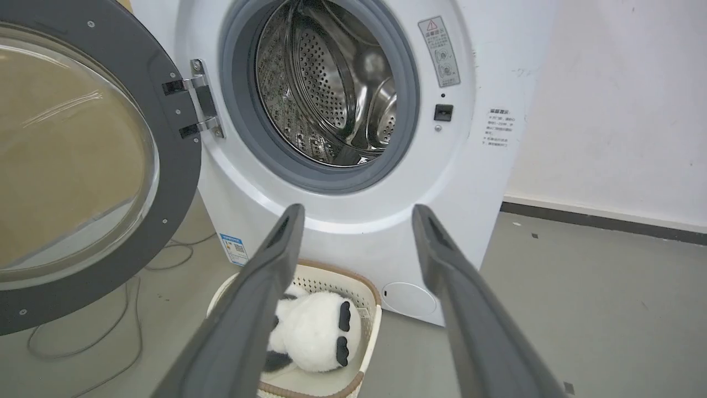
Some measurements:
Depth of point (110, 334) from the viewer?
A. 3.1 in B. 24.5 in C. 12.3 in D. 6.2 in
B
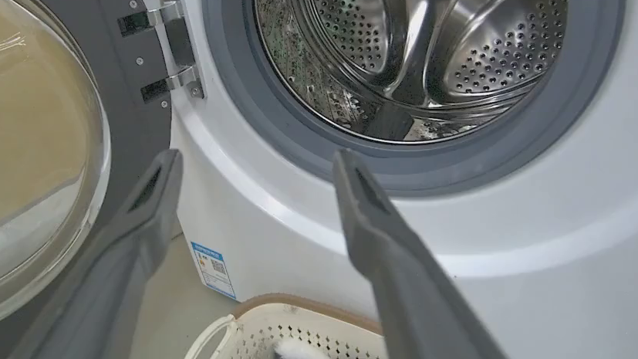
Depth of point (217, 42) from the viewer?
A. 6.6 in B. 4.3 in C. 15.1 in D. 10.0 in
C
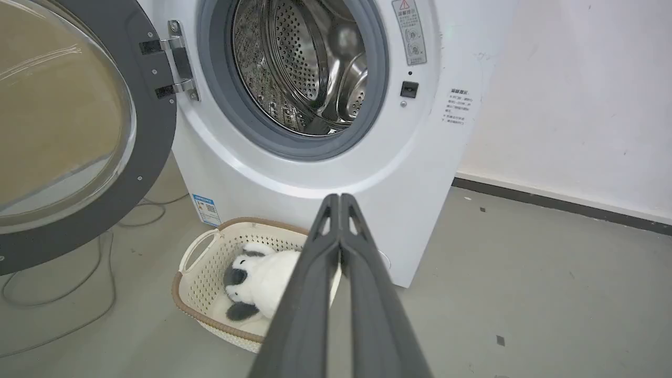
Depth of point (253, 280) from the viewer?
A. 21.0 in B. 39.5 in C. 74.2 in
A
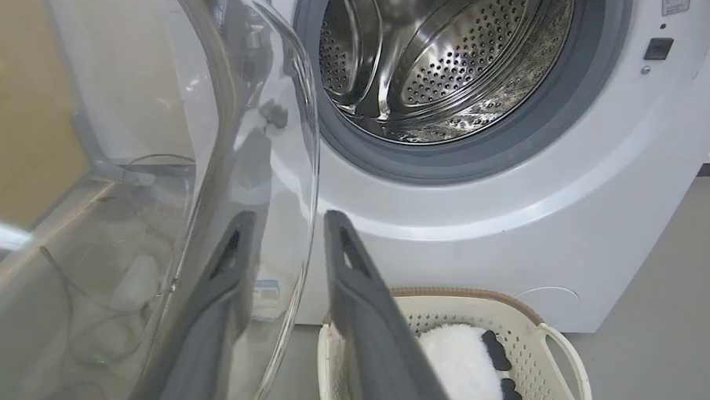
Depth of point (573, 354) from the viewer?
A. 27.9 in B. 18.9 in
B
